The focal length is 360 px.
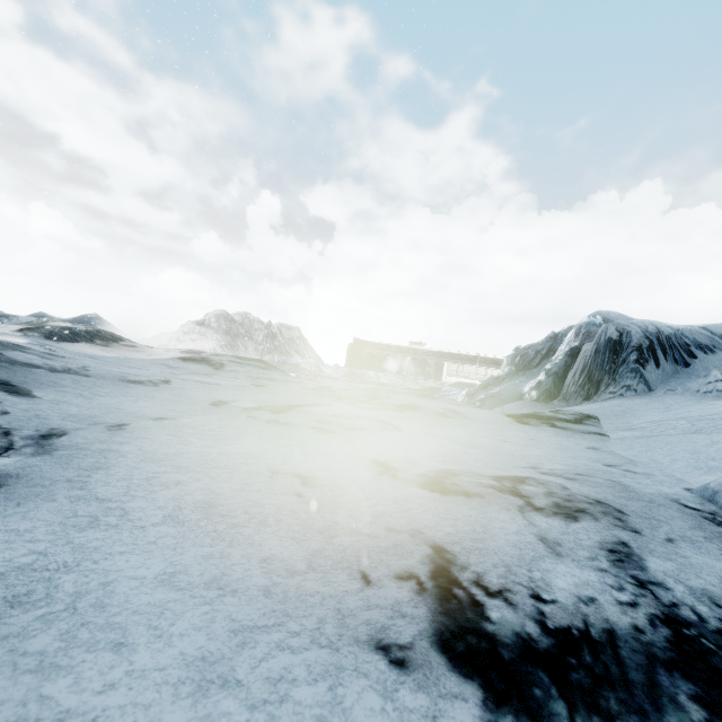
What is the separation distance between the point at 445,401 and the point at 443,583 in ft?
23.1

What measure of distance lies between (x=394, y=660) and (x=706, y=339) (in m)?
13.4

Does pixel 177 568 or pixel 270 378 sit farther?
pixel 270 378

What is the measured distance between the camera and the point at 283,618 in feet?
3.42

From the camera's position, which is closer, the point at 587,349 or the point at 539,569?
the point at 539,569

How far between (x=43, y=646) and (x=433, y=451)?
284 centimetres

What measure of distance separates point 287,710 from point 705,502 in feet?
10.6

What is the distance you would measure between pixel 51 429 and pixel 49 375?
254 centimetres

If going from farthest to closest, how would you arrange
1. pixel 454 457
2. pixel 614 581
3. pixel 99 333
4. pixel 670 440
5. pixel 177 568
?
pixel 99 333 → pixel 670 440 → pixel 454 457 → pixel 614 581 → pixel 177 568

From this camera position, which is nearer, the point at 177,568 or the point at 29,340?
the point at 177,568

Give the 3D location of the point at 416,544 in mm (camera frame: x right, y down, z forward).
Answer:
(231, 758, 1493)

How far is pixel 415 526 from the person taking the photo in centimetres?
165

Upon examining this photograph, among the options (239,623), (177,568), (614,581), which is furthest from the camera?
(614,581)

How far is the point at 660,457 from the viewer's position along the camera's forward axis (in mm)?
4141

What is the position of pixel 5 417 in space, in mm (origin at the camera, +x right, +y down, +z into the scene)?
(-2388, 382, 2422)

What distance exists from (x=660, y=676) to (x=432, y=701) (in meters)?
0.68

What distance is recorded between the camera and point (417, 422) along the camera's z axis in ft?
17.2

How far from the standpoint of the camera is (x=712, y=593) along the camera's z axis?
1427mm

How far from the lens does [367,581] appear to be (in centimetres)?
123

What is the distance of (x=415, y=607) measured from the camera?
1114mm

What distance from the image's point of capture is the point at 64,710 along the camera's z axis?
0.73m

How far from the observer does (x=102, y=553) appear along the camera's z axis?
1.24m

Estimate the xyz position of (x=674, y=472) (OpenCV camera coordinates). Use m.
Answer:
(3.10, 1.10, 3.58)
